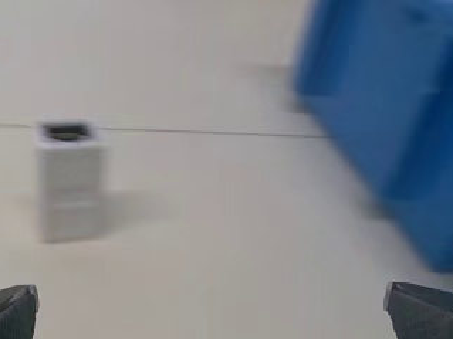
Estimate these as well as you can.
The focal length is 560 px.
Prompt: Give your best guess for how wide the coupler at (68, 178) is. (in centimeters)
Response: ~2.0 centimeters.

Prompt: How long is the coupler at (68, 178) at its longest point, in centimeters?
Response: ~3.8 centimeters.

